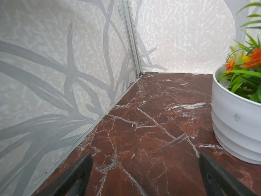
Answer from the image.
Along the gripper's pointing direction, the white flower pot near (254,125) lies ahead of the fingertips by 31 millimetres.
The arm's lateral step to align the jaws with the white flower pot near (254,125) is 118 millimetres to the right.
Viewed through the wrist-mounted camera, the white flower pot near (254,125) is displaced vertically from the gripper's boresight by 8 millimetres up.
